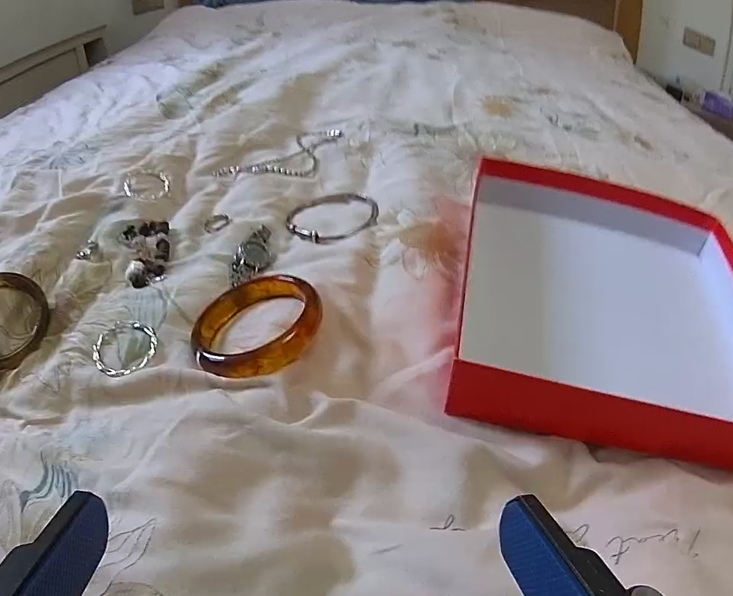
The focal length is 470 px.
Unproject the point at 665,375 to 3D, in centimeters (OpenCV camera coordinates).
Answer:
(17.9, 3.8, 23.5)

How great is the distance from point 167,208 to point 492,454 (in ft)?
1.040

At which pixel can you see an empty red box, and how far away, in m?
[618,406], 0.177 m

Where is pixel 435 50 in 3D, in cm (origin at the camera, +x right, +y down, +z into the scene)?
(15.6, -51.6, 87.3)

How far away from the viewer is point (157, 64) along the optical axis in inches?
36.10

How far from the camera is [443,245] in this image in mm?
313

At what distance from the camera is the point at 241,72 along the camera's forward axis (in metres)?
0.757

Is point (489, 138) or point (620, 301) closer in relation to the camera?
point (620, 301)

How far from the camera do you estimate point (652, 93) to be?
35.32 inches

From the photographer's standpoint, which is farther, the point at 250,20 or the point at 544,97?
the point at 250,20

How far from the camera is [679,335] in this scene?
258 mm

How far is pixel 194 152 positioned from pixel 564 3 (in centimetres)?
170.0

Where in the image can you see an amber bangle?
(256,335)

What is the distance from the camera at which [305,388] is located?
22.1 centimetres

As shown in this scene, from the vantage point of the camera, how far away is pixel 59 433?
0.193m

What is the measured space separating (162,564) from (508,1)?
6.262 feet

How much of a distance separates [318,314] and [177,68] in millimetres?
835

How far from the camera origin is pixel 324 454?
19.4 cm

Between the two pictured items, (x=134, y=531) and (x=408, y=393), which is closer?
(x=134, y=531)
